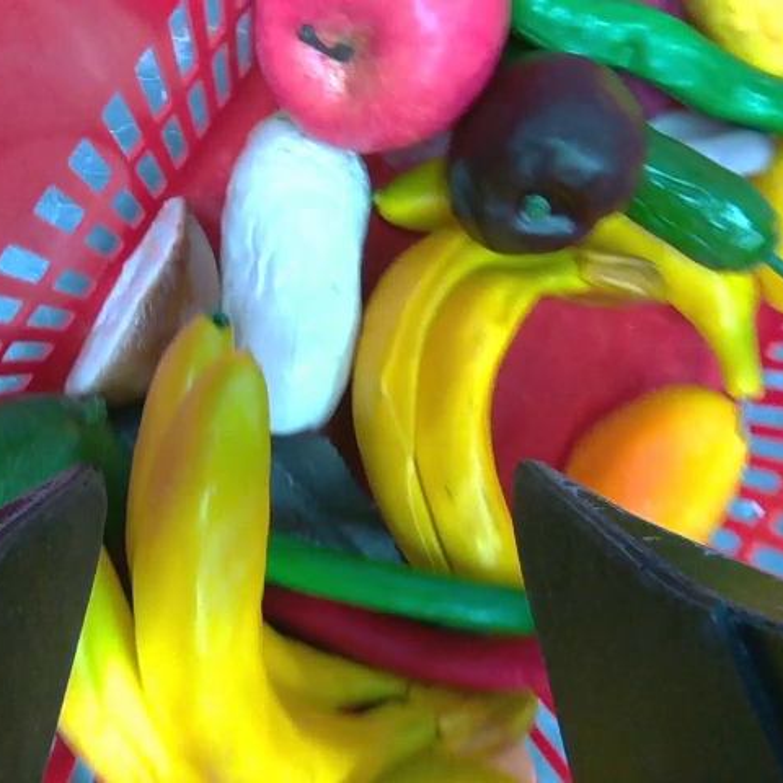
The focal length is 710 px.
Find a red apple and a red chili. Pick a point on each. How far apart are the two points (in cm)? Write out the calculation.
Red apple: pixel (377, 66), depth ≈ 20.5 cm
Red chili: pixel (444, 656), depth ≈ 24.3 cm
Gap in the image plane ≈ 18.8 cm
Depth gap = 24.3 - 20.5 = 3.8 cm
Distance = √(gap in the image plane² + depth gap²) = √(18.8² + 3.8²) = 19.2 cm
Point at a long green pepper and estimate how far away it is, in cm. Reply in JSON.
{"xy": [622, 33], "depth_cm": 24.4}
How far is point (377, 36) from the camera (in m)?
0.200
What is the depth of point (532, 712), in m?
0.248
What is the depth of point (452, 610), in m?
0.231
